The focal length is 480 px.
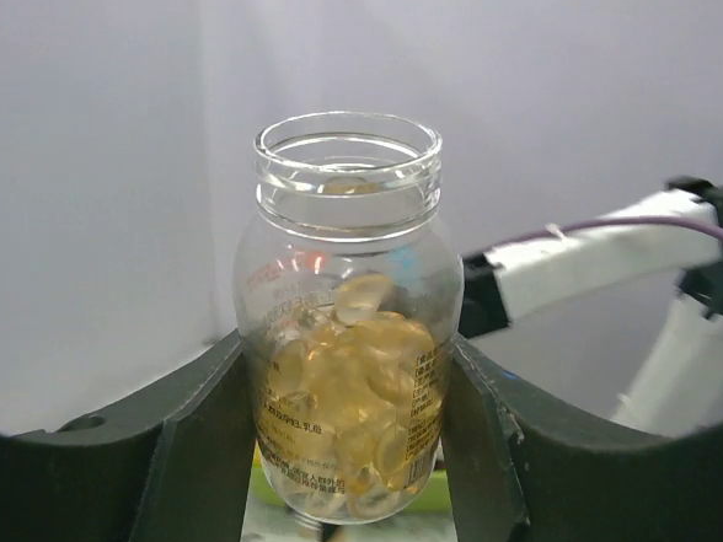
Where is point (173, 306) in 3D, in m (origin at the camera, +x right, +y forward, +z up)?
(-0.381, 0.972, -0.073)

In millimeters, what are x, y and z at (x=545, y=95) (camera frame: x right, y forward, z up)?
(262, 689, 250)

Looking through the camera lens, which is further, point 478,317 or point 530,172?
point 530,172

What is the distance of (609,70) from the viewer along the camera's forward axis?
2.146 ft

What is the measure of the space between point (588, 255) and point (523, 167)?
357 mm

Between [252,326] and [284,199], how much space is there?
3.3 centimetres

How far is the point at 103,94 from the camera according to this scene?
2.426ft

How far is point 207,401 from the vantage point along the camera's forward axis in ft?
0.294

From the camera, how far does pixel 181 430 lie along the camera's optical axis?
77mm

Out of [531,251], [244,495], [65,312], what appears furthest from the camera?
[65,312]

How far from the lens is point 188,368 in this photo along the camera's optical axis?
4.06 inches

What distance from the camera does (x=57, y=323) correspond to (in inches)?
28.94

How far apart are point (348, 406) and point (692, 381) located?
0.455m

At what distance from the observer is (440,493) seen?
1.970ft

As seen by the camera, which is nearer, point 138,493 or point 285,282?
point 138,493

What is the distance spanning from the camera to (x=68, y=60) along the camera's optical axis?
67.5 centimetres

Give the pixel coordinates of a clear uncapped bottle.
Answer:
(351,334)

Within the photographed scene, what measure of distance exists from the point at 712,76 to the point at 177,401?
771mm
